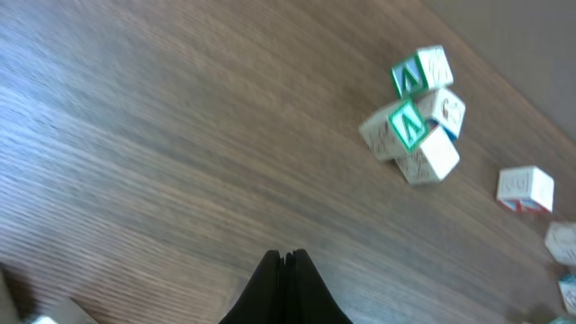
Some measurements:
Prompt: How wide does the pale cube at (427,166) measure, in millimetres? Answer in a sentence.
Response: The pale cube at (427,166) is roughly 28 mm across.

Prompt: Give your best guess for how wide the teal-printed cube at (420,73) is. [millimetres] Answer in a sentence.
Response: Measured across, the teal-printed cube at (420,73) comes to 28 mm.

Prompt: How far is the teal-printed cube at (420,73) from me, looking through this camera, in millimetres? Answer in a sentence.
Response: The camera depth at the teal-printed cube at (420,73) is 211 mm.

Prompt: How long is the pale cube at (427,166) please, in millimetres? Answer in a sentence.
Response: From one end to the other, the pale cube at (427,166) is roughly 40 mm.

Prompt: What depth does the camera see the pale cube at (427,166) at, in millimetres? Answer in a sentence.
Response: The camera depth at the pale cube at (427,166) is 199 mm.

